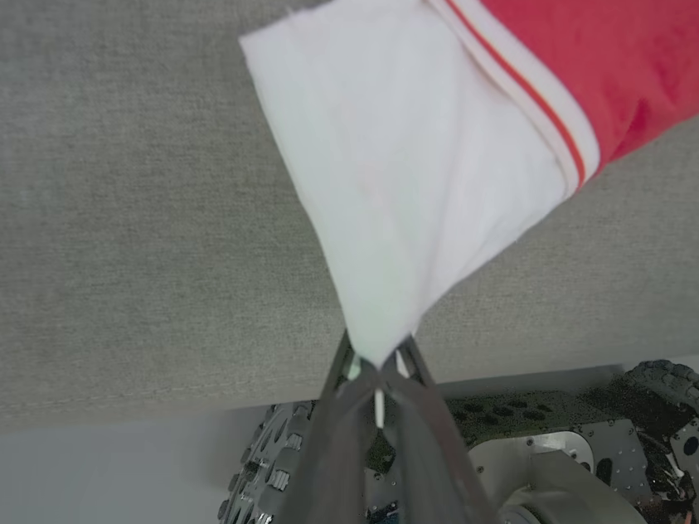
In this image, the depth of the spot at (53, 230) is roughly 17.0 cm.
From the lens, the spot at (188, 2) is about 15.3 cm away.
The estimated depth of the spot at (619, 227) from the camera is 18.7 cm.
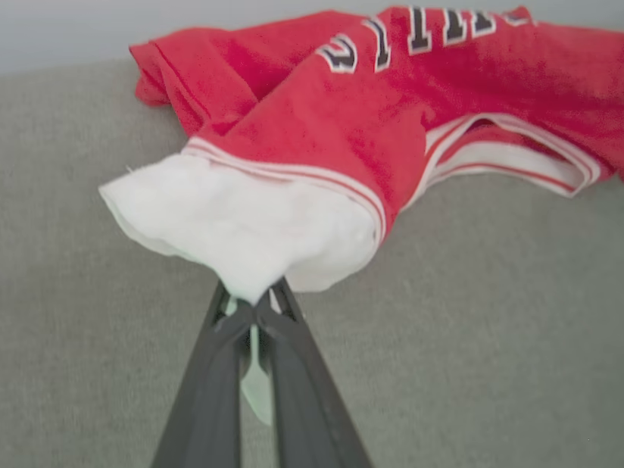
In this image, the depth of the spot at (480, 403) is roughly 23.1 cm.
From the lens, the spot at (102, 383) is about 19.6 cm away.
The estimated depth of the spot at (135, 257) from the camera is 22.3 cm.
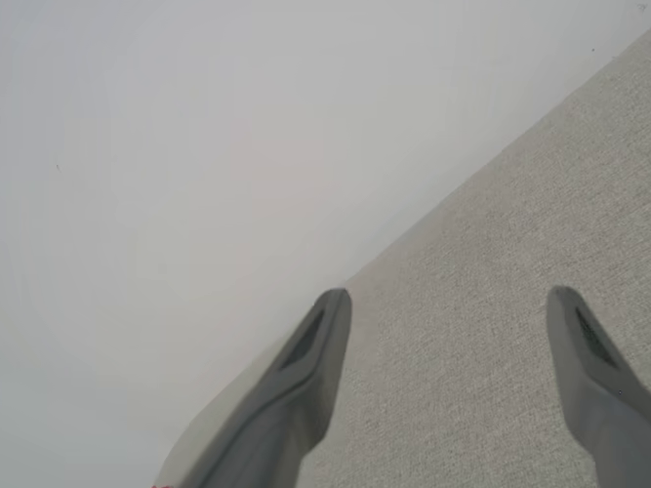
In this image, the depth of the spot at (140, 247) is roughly 78.4 cm.
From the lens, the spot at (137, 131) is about 66.8 cm away.
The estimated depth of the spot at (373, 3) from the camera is 51.7 cm.
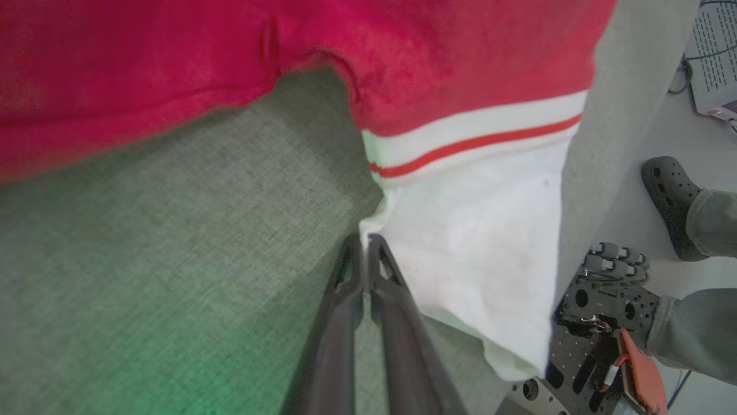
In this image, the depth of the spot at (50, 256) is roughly 6.7 cm.
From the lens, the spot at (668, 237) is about 64.7 cm away.
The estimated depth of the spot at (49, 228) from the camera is 6.7 cm.
